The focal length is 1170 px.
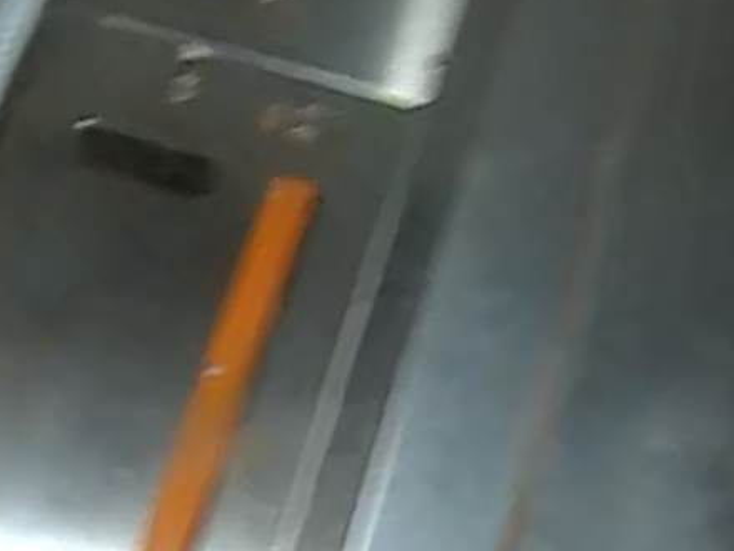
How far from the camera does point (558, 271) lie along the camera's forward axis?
0.701 metres

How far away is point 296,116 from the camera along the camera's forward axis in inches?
28.54

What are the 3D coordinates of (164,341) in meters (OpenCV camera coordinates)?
(-0.115, 0.037, 0.658)

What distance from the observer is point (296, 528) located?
0.617m

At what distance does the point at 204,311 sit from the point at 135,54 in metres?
0.180

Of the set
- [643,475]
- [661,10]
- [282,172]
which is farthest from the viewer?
[661,10]

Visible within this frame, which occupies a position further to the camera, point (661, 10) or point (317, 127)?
point (661, 10)

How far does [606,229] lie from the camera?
722 mm

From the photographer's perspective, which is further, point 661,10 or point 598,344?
point 661,10

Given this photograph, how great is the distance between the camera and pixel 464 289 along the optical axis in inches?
26.97

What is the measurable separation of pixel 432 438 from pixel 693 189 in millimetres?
242

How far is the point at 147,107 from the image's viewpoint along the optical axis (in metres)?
0.720

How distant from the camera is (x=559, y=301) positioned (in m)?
0.690

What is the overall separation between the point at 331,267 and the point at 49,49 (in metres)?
0.228

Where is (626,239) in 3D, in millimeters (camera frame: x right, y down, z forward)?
(157, -21, 720)

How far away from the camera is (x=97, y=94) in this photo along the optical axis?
2.359 feet

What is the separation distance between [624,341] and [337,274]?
0.170 metres

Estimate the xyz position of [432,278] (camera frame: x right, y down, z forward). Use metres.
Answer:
(0.038, 0.002, 0.685)

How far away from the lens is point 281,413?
2.108 ft

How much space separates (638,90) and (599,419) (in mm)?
236

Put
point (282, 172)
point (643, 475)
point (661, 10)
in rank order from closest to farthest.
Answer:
point (643, 475), point (282, 172), point (661, 10)

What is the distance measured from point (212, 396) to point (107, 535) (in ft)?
0.312

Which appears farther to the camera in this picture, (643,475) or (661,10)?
(661,10)
